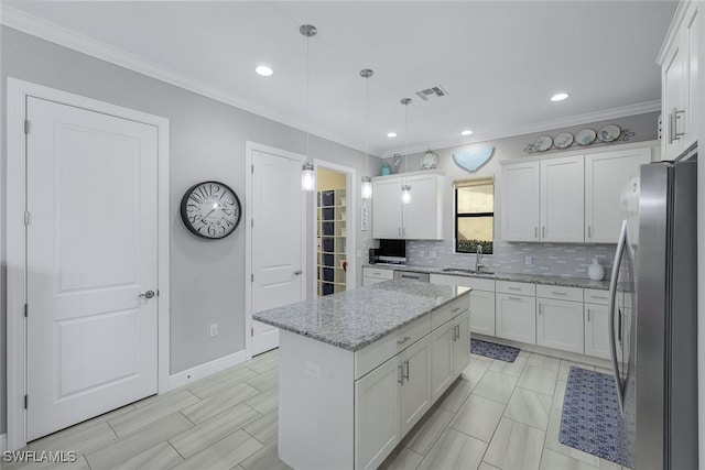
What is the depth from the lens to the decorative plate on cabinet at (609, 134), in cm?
354.1
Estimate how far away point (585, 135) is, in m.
3.672
